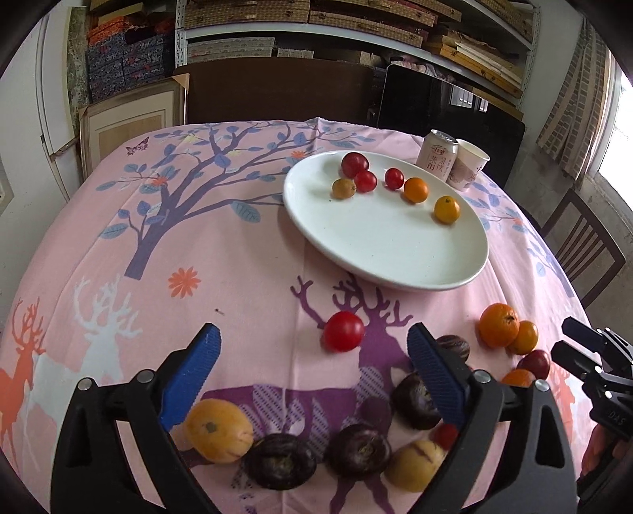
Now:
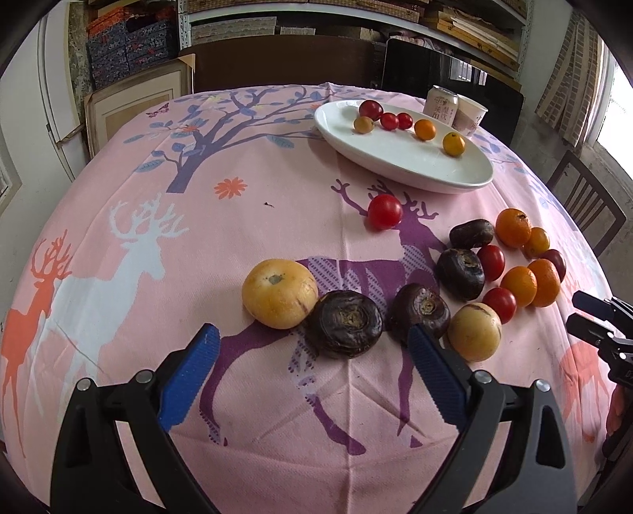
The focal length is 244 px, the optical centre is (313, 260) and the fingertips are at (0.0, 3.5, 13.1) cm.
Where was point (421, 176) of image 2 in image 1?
[395, 282]
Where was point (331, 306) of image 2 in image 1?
[264, 451]
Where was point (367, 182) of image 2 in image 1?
[335, 276]
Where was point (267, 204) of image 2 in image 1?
[217, 311]
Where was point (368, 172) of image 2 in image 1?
[336, 266]
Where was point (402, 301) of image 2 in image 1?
[342, 442]
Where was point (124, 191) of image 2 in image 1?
[88, 263]
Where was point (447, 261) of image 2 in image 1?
[404, 392]
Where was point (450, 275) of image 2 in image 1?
[404, 407]
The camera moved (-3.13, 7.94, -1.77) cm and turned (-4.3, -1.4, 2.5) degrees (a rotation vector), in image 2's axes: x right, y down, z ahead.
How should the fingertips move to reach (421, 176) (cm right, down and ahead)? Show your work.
Same point in image 1: (395, 282)
Lens distortion: too large to triangulate
Depth by eye ~ 20.0 cm
Right of the camera ~ 10.0 cm
Down from the camera ~ -7.8 cm
Offset = (right, down, depth) - fingertips = (10.0, -7.8, 20.0) - (0.0, 3.5, 13.1) = (10.0, -11.3, 6.9) cm
Would closing now pinch that exact spot? no
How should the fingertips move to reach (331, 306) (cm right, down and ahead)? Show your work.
Same point in image 1: (264, 451)
Lens distortion: too large to triangulate
Depth by eye ~ 13.2 cm
Right of the camera = (x - centre x) * depth / focal length = (331 - 313) * 13.2 / 244 = 1.0 cm
Down from the camera = (y - centre y) * depth / focal length = (306 - 260) * 13.2 / 244 = 2.5 cm
Offset = (right, down, depth) - fingertips = (1.0, 2.5, 13.2) - (0.0, 3.5, 13.1) = (1.0, -1.0, 0.1) cm
Would closing now pinch that exact spot? yes
